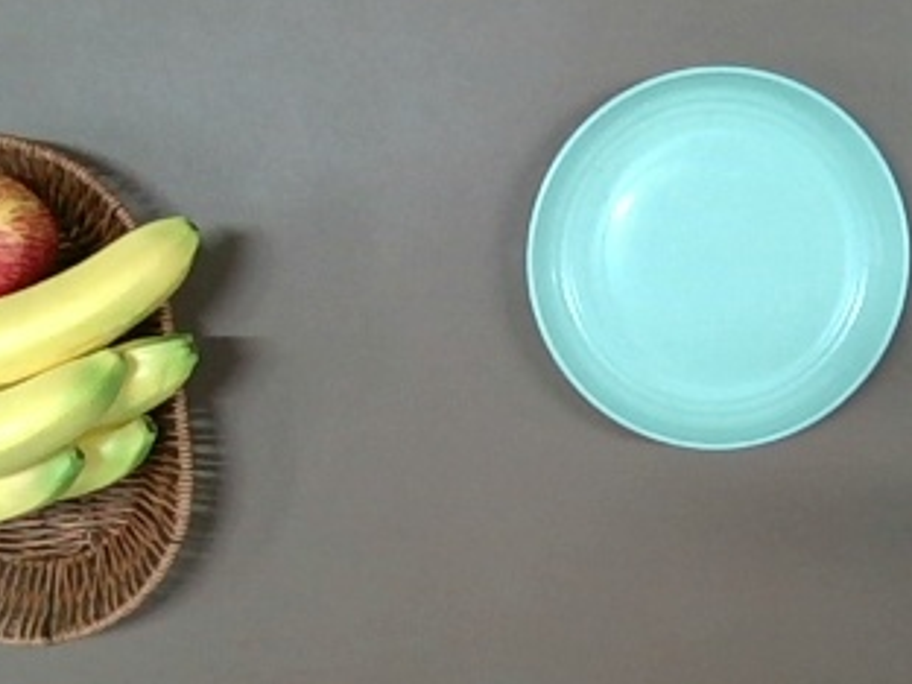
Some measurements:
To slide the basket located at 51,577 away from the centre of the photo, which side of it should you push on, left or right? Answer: Right
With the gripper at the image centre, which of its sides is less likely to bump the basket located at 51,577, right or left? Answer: Right
